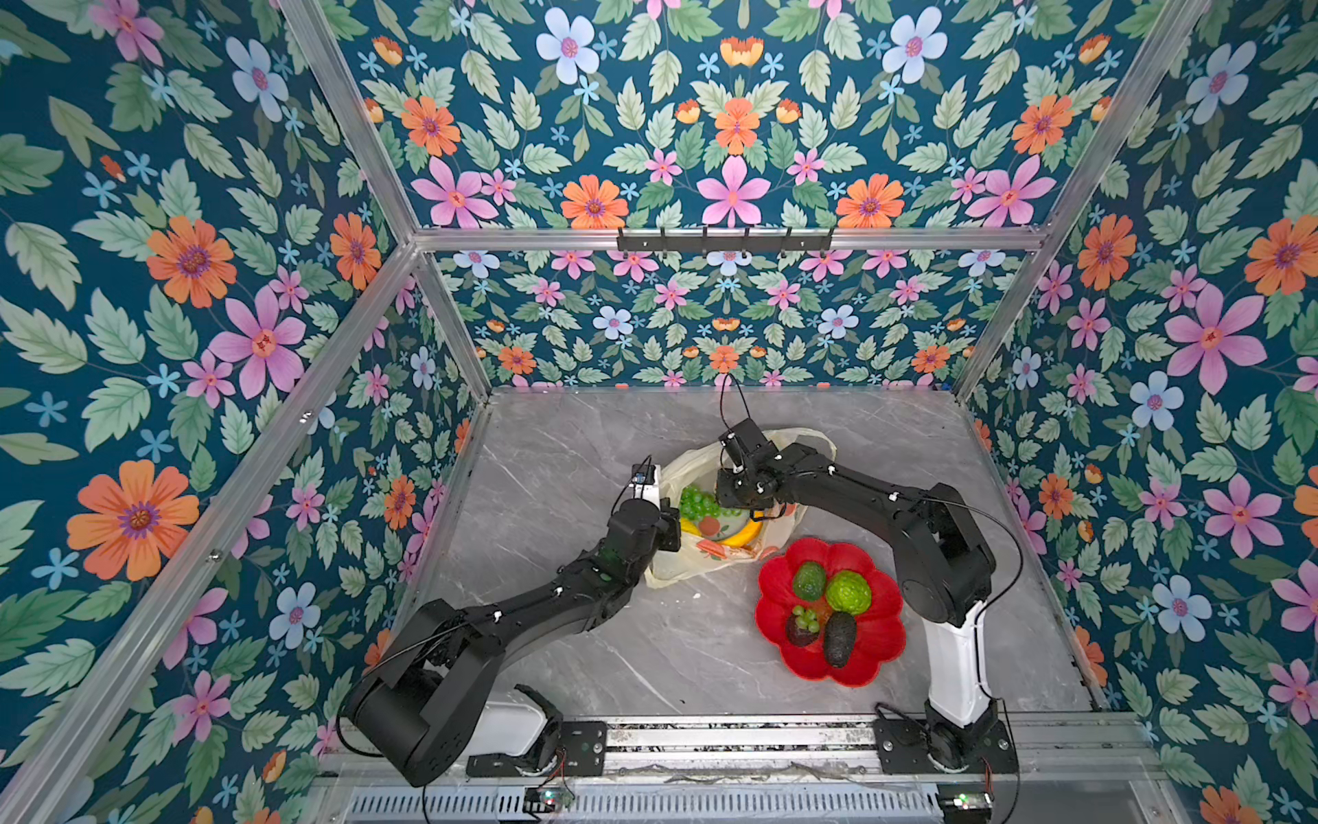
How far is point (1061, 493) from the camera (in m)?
0.95
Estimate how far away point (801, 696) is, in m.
0.81
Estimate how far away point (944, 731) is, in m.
0.66
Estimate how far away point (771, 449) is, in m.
0.78
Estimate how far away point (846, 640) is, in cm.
81.2
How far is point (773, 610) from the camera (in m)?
0.87
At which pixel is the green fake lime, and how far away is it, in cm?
(848, 590), 84.7 cm
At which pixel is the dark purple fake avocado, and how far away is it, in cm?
(839, 627), 82.8 cm
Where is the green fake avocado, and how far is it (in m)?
(808, 579), 0.875 m
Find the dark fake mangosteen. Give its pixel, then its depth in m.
(802, 626), 0.820 m
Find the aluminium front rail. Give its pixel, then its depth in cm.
(1054, 748), 76.9 cm
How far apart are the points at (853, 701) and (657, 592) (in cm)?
37.0
